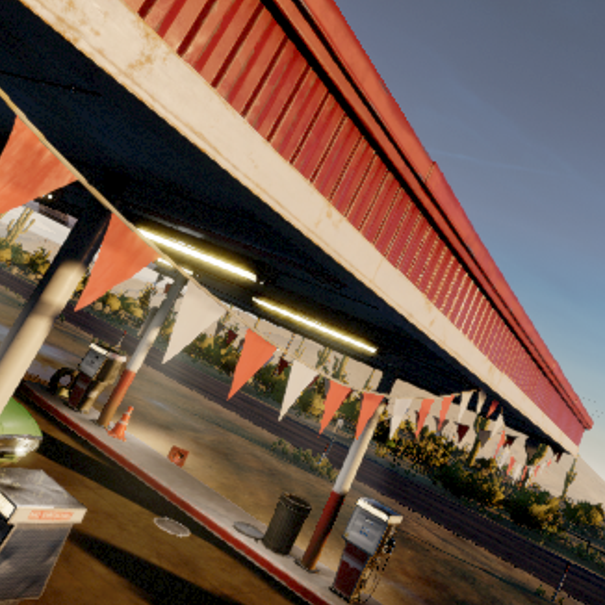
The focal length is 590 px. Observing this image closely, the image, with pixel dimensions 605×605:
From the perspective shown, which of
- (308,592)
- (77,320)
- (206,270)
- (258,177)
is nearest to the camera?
(258,177)

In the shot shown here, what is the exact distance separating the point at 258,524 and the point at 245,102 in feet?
38.8

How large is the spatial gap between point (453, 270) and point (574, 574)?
23.1 metres

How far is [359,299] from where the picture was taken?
21.0 ft

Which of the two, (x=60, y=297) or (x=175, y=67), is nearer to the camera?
(x=175, y=67)

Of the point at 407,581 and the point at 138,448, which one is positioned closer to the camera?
the point at 407,581

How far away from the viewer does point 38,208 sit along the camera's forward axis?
15941 millimetres

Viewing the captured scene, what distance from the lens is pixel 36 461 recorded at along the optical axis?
11645 mm

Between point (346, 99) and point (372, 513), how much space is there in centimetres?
946

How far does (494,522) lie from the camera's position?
28309 millimetres

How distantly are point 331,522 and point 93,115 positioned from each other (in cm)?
941

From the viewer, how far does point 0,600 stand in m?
4.99

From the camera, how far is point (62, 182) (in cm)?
220

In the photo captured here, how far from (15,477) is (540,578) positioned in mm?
18135

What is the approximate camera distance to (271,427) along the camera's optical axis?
26.9m

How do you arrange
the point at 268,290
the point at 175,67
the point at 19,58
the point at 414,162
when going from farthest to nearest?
the point at 268,290 → the point at 19,58 → the point at 414,162 → the point at 175,67

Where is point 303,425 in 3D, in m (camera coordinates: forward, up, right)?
(33.65, -6.48, 0.29)

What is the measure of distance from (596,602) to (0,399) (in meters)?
19.7

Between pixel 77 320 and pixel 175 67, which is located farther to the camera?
pixel 77 320

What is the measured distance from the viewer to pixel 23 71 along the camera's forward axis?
3.59m

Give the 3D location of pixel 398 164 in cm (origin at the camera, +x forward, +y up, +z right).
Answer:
(304, 74, 51)

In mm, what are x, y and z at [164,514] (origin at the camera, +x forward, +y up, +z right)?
(11729, -3721, -2372)

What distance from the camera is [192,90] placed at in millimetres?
2007
